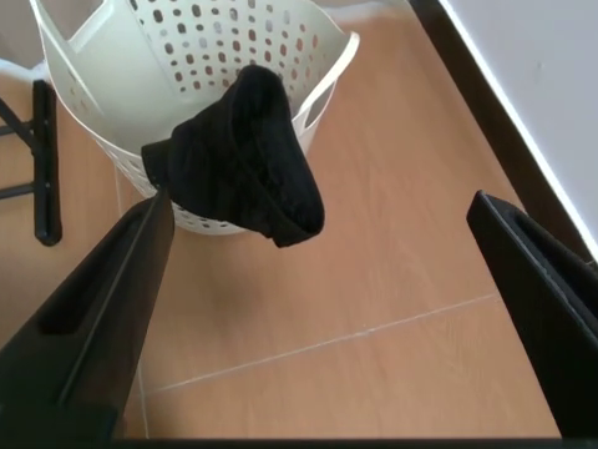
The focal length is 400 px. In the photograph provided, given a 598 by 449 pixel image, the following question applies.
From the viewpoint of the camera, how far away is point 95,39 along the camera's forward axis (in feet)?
2.138

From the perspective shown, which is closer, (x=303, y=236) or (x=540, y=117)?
(x=303, y=236)

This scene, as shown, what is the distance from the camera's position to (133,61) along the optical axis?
29.22 inches

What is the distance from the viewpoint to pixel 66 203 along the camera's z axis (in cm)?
83.0

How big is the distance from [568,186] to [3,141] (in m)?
1.182

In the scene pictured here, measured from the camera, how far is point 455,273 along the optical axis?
815 millimetres

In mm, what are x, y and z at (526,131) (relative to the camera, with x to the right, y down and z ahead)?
(479, -195, 864)

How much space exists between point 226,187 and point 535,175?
0.696 m

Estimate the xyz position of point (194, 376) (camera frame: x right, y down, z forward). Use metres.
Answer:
(-0.178, 0.261, 0.701)

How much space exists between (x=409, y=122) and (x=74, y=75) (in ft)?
2.313

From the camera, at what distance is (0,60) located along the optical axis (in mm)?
969

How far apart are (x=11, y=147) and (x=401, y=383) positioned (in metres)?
0.938

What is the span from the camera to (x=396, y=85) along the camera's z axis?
103.1 centimetres

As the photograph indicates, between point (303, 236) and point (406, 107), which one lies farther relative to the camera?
point (406, 107)

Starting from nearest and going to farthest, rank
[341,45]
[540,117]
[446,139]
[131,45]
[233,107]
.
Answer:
[233,107], [341,45], [131,45], [540,117], [446,139]

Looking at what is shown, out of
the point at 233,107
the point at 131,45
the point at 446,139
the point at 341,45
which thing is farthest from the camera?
the point at 446,139

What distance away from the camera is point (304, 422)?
680mm

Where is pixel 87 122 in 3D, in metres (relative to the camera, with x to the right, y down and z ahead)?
(-0.296, -0.142, 0.570)

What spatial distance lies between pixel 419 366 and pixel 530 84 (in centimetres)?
59.9

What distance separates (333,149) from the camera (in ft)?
3.044

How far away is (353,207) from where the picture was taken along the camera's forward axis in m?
0.865

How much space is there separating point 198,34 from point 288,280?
496 mm

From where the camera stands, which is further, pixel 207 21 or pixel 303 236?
pixel 207 21
